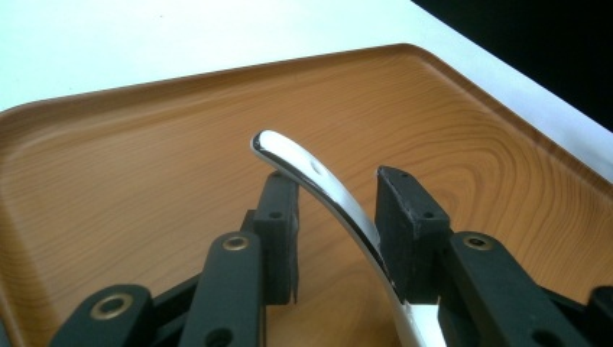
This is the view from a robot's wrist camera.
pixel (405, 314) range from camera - 9.1 centimeters
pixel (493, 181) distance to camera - 23.3 centimeters
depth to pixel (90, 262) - 10.7 centimeters
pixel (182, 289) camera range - 6.6 centimeters
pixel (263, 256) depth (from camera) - 7.4 centimeters
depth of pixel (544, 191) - 24.9 centimeters
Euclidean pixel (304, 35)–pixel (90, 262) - 25.6 centimeters
